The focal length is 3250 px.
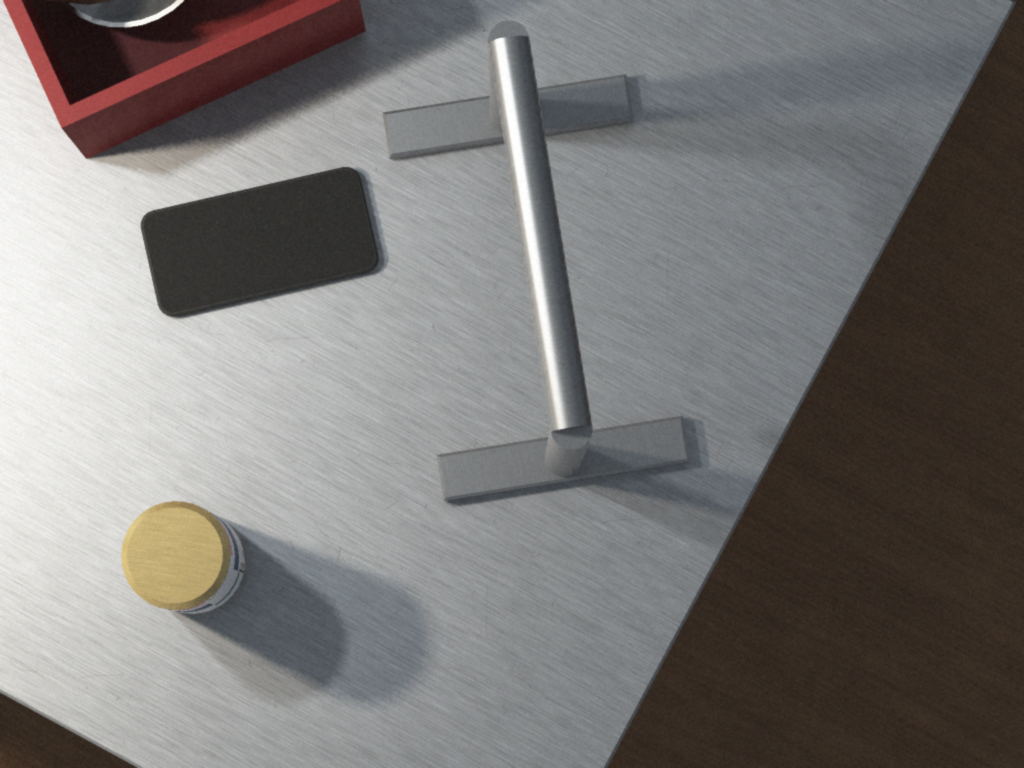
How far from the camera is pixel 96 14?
2076mm

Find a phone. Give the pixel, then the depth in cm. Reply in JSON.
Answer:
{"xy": [259, 241], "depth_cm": 209.7}

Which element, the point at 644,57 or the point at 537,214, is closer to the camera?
the point at 537,214

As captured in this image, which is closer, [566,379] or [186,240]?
[566,379]

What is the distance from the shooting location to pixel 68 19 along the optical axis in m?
2.115

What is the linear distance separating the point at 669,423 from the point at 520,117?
0.316 meters

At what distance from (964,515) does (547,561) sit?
28.09 inches

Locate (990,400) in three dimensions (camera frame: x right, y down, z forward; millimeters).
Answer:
(400, 14, 2716)

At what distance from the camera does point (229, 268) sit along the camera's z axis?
82.51 inches

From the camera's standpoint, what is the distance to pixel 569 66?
2.116 meters

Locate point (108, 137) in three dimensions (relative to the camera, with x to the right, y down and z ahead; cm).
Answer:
(-25.8, -15.8, 207.7)

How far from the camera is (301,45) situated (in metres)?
2.072

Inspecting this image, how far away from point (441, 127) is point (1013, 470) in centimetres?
80.2

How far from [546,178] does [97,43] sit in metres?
0.412

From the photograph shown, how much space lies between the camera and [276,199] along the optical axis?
2.100 m

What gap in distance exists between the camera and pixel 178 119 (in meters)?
2.113

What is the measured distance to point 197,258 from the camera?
2.096 m
